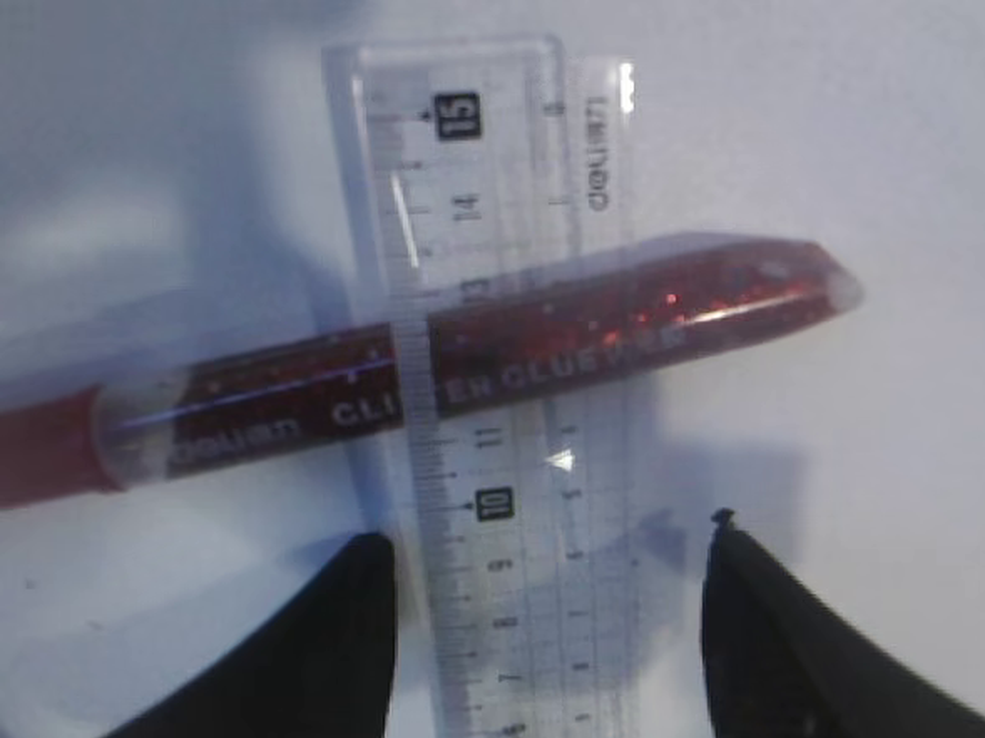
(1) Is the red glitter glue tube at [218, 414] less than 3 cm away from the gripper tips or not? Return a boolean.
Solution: false
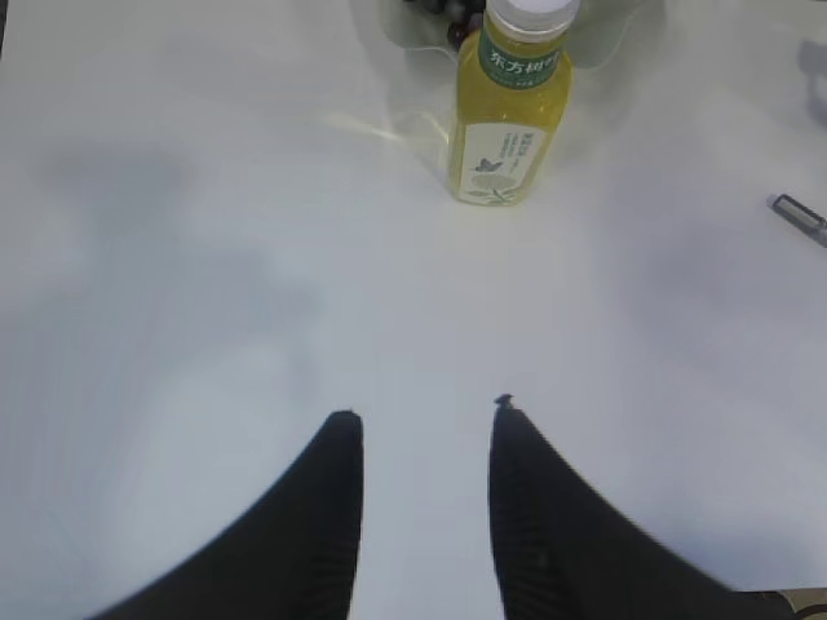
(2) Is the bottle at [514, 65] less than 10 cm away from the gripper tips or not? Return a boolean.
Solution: false
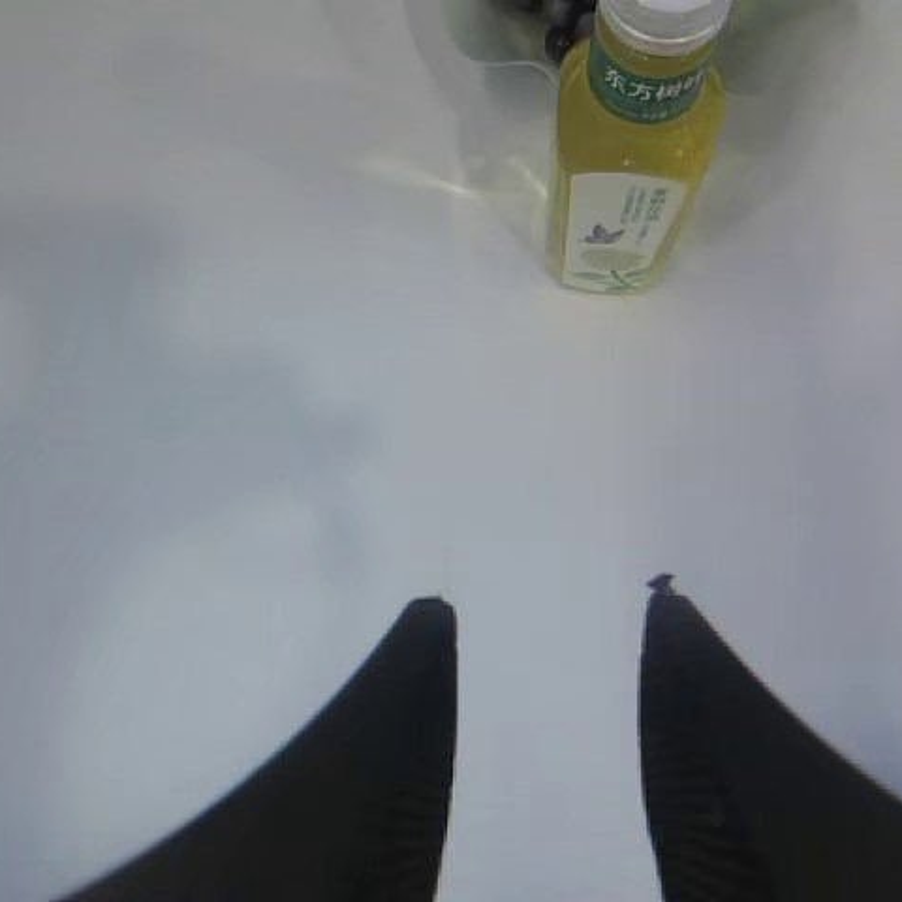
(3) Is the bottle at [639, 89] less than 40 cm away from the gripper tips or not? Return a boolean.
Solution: true
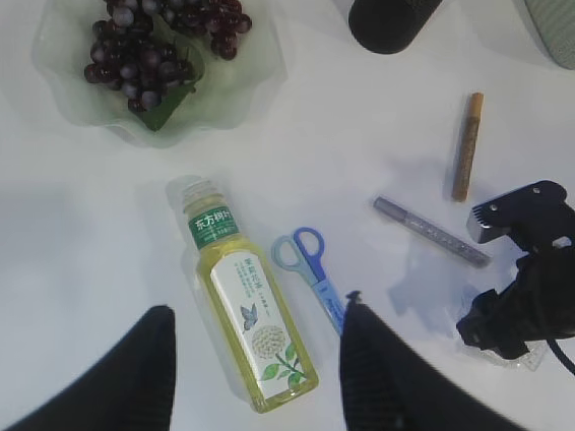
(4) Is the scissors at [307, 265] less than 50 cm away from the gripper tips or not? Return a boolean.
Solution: true
